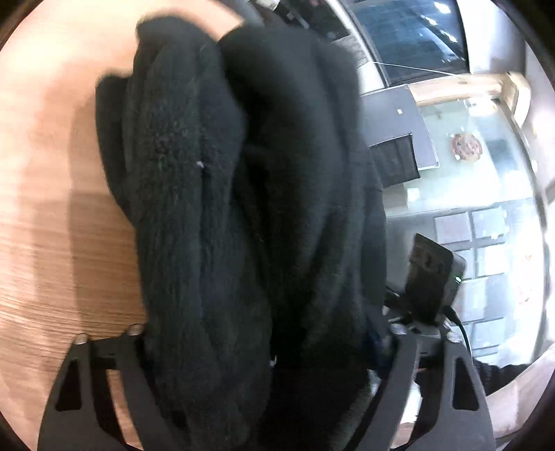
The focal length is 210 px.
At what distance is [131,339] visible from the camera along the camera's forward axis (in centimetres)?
6.1

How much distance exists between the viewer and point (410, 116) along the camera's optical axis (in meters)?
1.455

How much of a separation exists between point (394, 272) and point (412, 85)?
1904 millimetres

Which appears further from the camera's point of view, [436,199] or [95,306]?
[436,199]

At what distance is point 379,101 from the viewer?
1.622 m

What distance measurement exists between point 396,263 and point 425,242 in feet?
5.722

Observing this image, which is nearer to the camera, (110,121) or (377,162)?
(110,121)

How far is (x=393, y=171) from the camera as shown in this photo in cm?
133.8

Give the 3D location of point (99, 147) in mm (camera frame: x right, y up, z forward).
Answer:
(-107, 51, 95)

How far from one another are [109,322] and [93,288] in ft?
0.074

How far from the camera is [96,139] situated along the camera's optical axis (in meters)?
0.095

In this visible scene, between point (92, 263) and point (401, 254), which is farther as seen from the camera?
point (401, 254)

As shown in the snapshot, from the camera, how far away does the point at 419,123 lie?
4.620 ft

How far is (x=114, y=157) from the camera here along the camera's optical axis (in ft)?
0.317

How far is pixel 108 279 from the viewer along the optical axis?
9.7cm

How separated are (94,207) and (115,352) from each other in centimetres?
8.6

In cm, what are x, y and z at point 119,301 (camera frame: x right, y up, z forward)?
(-9.0, -4.5, 9.9)
